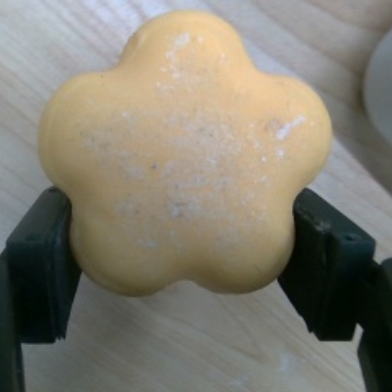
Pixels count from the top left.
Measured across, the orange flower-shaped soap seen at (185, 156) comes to 6.0 cm.
